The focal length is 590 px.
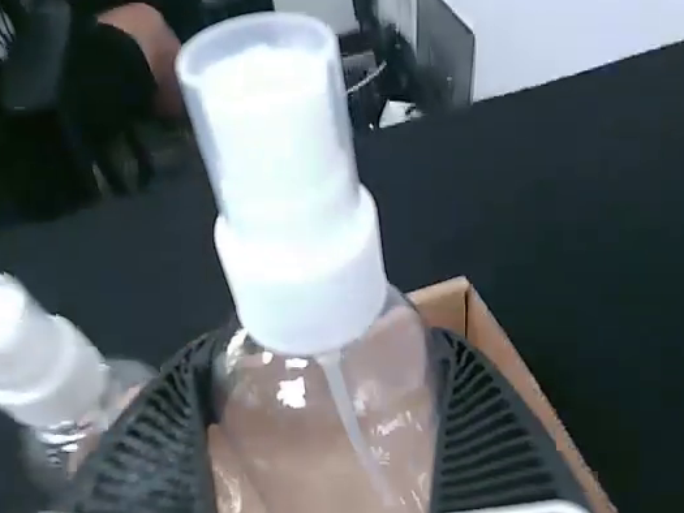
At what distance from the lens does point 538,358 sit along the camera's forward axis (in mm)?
249

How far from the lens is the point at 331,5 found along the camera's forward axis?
1.49 meters

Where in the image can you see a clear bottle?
(323, 457)

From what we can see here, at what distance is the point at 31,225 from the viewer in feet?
1.15

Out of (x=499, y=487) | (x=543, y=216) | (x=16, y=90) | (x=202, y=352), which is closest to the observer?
(x=499, y=487)

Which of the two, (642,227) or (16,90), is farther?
(16,90)

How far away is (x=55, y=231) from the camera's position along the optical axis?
1.134 ft

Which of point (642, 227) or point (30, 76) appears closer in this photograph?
point (642, 227)

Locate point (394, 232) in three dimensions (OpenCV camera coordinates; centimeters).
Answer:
(2.7, -1.3, 30.6)

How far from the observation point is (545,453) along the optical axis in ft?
0.30

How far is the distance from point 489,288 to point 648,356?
0.234 feet

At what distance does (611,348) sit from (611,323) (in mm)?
12

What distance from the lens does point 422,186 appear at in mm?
322

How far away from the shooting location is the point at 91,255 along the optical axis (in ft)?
1.08

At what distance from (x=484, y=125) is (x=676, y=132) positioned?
102mm

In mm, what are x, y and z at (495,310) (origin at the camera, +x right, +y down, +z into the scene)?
(70, 25, 267)

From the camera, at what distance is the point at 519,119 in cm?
34.4

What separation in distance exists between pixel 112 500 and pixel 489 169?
27.4 cm
